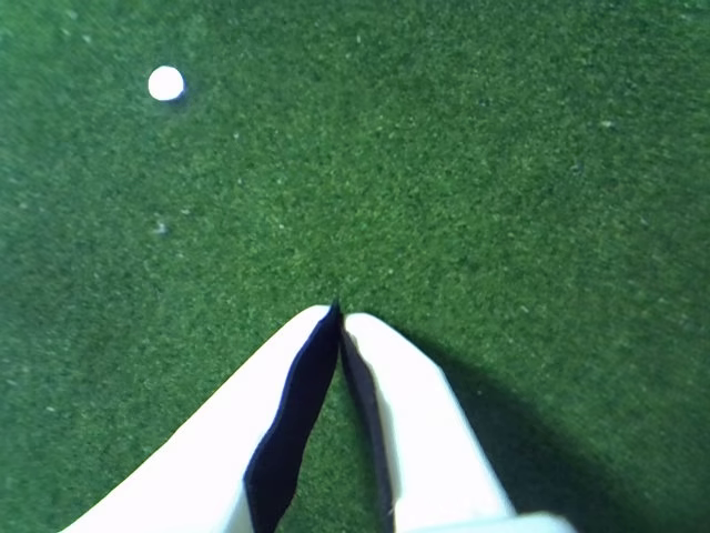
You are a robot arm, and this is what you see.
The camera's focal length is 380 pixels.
What's the depth to pixel [463, 64]?
A: 52 millimeters
B: 96 millimeters
Answer:
B
Does pixel [312, 121] fall at a range of less than 200 millimeters from the camera?
A: No
B: Yes
Answer:
B
Is pixel [265, 133] in excess of 200 millimeters from the lens?
A: Yes
B: No
Answer:
B
